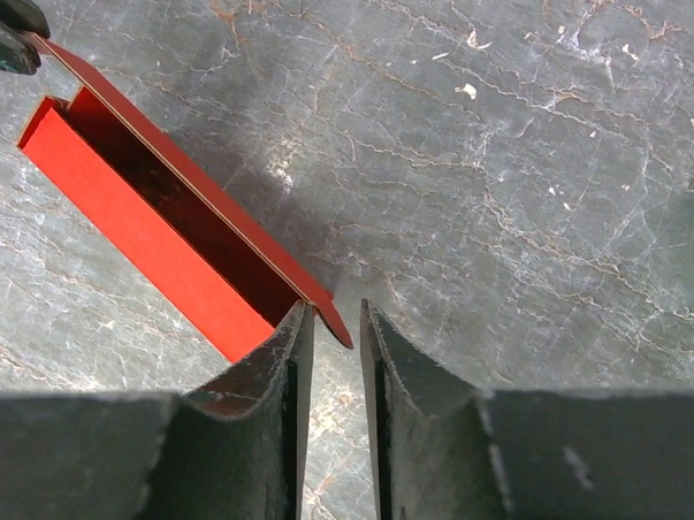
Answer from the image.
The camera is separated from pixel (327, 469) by 24.4 cm.
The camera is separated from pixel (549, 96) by 22.0 cm.
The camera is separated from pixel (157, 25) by 24.1 cm.
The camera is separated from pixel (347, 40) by 23.0 cm.
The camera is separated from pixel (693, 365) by 22.0 cm.
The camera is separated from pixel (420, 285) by 23.3 cm.
